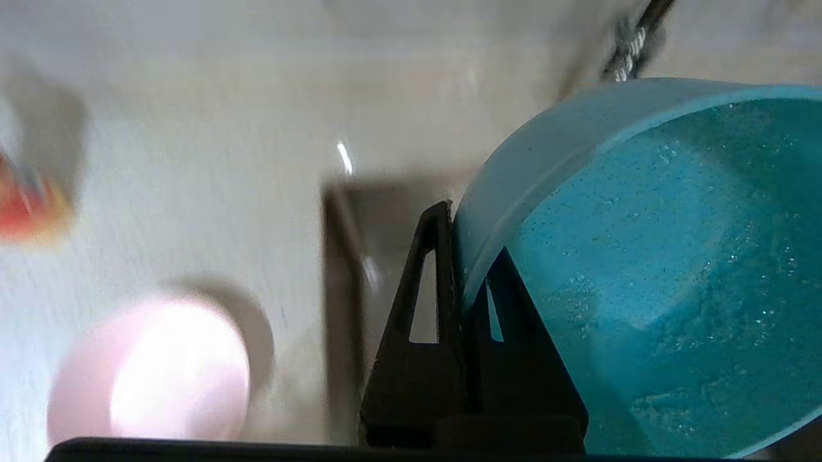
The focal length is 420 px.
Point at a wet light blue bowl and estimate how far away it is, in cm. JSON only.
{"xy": [648, 269], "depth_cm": 16.2}
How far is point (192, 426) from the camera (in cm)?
31.2
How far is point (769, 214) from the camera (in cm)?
14.1
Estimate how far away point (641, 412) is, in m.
0.15
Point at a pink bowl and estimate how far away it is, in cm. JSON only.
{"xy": [151, 376], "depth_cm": 32.6}
